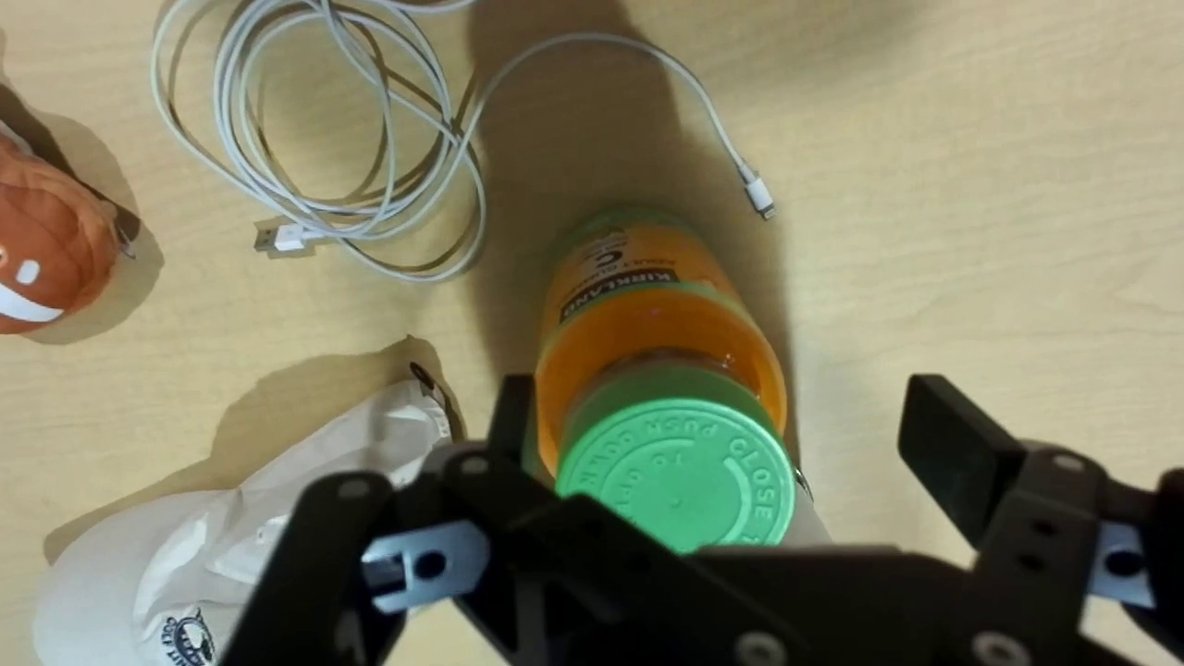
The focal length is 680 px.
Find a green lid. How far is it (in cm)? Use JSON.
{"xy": [672, 451], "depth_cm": 19.0}
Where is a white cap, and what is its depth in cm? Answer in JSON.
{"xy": [150, 584], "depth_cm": 38.0}
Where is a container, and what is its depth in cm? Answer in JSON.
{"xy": [663, 399], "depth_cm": 18.6}
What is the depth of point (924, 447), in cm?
15.0
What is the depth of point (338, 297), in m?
0.366
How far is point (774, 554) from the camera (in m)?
0.097
